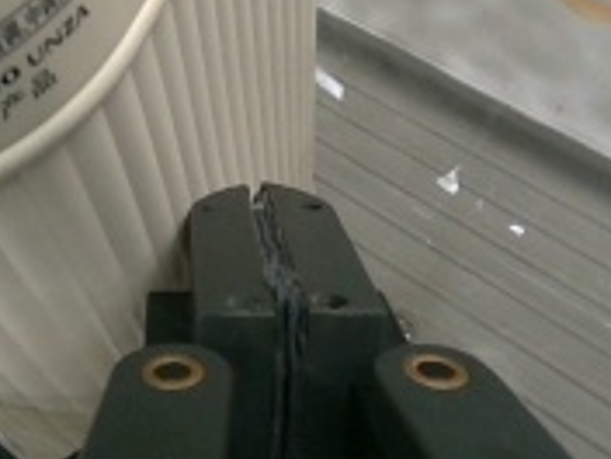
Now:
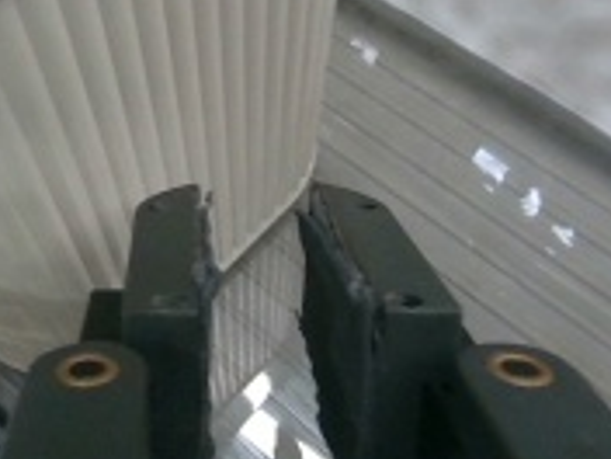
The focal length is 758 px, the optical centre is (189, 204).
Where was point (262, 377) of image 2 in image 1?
hidden
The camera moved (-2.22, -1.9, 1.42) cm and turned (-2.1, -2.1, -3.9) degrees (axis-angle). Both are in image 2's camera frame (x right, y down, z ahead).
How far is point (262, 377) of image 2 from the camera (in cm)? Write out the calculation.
Same point in image 1: hidden, so can't triangulate
Estimated depth ~ 17.0 cm
